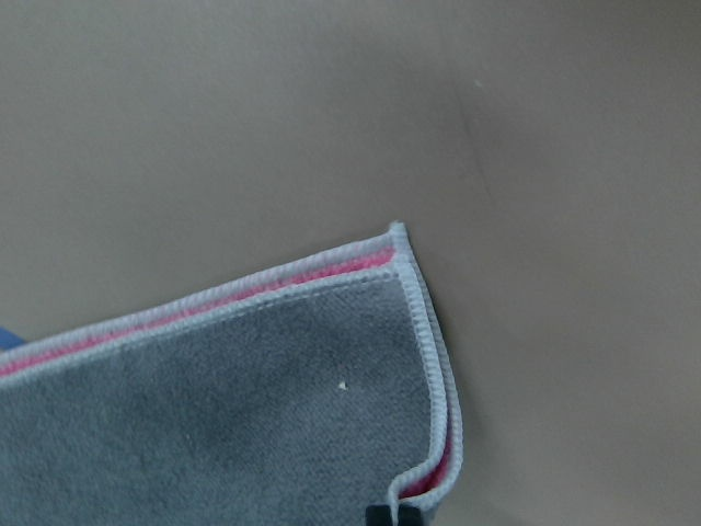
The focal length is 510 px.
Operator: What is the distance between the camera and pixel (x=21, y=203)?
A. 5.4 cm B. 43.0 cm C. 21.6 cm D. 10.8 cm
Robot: C
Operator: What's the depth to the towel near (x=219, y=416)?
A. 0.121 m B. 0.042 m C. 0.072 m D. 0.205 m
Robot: D
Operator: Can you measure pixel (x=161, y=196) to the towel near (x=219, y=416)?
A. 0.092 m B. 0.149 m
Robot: A
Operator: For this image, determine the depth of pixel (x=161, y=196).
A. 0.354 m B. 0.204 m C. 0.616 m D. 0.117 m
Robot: B
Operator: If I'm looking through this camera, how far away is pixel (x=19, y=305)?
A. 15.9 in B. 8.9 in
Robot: B
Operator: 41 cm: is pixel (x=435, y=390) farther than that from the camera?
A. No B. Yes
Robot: A
